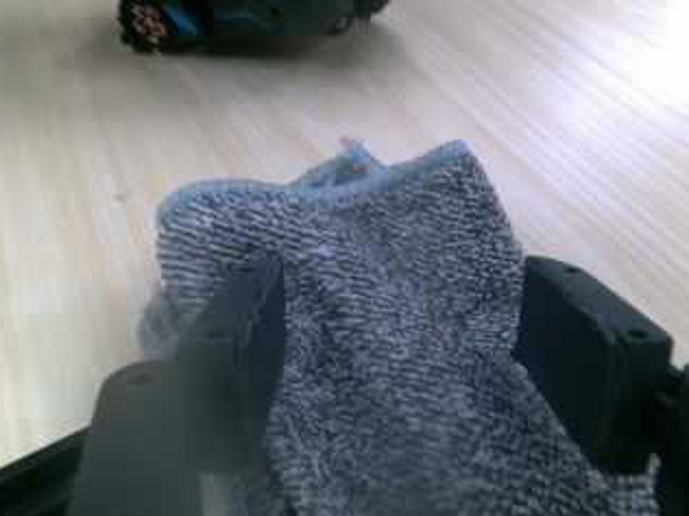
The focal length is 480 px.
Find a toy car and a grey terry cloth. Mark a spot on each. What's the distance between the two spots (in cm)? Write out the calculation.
Toy car: at (166, 27), depth: about 22.5 cm
Grey terry cloth: at (417, 436), depth: about 9.3 cm
Gap in the image plane: about 17.9 cm
Depth gap = 22.5 - 9.3 = 13.2 cm
Total distance = sqrt(gap in the image plane^2 + depth gap^2) = sqrt(17.9^2 + 13.2^2) = 22.2 cm
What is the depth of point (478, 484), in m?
0.089
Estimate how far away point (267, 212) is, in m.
0.110
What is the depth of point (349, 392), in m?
0.098
